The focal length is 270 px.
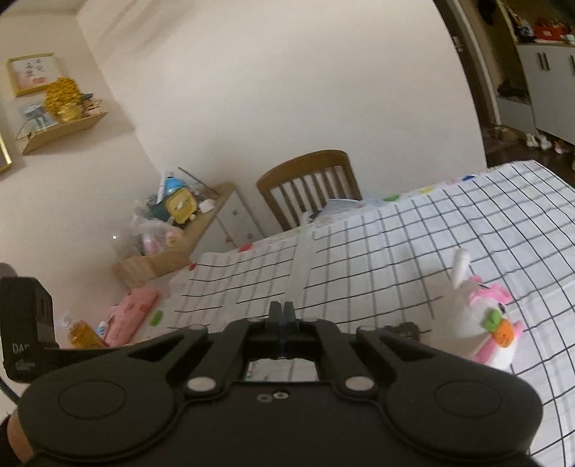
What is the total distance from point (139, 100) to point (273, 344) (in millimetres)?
1488

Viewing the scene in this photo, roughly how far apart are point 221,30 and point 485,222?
1.251 metres

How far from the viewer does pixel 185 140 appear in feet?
4.006

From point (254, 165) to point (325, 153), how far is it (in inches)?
14.90

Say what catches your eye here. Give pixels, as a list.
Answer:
- thin clear strip [300,266]

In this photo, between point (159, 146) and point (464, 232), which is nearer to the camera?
point (464, 232)

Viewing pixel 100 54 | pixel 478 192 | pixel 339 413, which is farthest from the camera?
pixel 100 54

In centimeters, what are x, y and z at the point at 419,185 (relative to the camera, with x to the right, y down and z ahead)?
(68.8, -30.0, 120.2)

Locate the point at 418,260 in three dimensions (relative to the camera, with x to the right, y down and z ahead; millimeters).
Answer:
(214, 23, 385)

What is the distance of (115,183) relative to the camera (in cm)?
101.8

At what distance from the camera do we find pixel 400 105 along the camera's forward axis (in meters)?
1.009

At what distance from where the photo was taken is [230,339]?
82mm

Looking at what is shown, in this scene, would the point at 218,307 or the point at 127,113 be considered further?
the point at 127,113

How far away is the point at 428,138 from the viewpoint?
1068 mm

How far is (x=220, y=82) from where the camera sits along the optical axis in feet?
3.442

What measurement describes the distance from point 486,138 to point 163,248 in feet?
9.622

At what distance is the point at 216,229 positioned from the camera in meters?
1.039

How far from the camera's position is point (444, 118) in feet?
3.265
